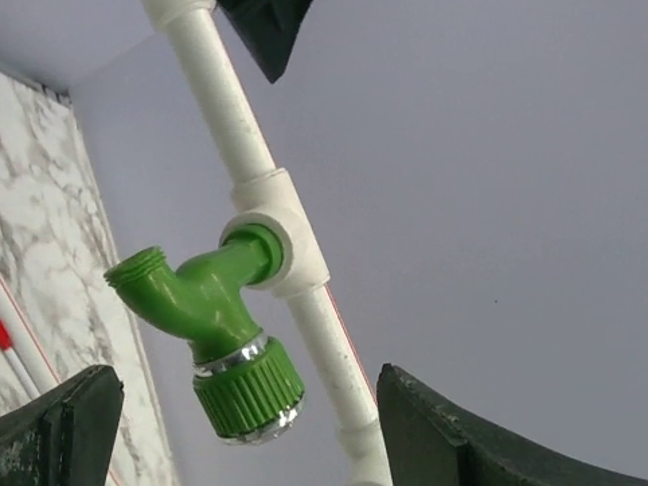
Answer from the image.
In this wrist-cam shot, is the green faucet right of the fingers?
=> No.
What's the left-right separation from the fingertips to the white T-socket? Use mm. Roughly is fine. Count right as positive.
=> +25
If we only count the gripper's forward direction, how far is the white T-socket from the fingertips? Use mm. Roughly is fine.
=> 110
How far must you still advance to be level with the green faucet? Use mm. Roughly is fine.
=> 35
